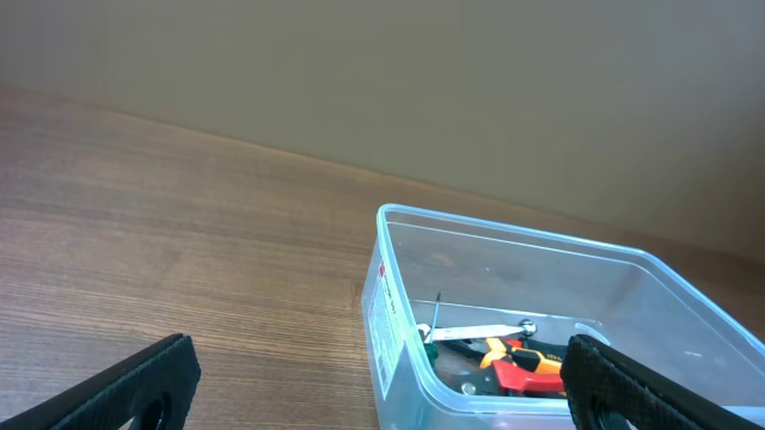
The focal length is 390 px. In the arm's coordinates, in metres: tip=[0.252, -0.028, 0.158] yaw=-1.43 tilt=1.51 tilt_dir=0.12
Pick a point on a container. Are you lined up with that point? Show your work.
Container: at (510, 274)
Spot straight below the gripper: below the image
Error right in the image ~ 0.168 m
Error up in the image ~ 0.239 m
Image right, in the arm's axes = (cos(yaw), sin(yaw)) = (cos(-1.43), sin(-1.43)) = (0.140, -0.990)
Image up, in the arm's axes = (-sin(yaw), cos(yaw)) = (0.990, 0.140)
Move = error right * image right + error up * image up = 0.168 * (0.140, -0.990) + 0.239 * (0.990, 0.140) = (0.260, -0.133) m
New position = tip + move = (0.252, -0.028) + (0.260, -0.133) = (0.512, -0.161) m
Length of the move = sqrt(0.260**2 + (-0.133)**2) = 0.292 m
Lined up (within 0.02 m)? 0.292 >= 0.02, so no
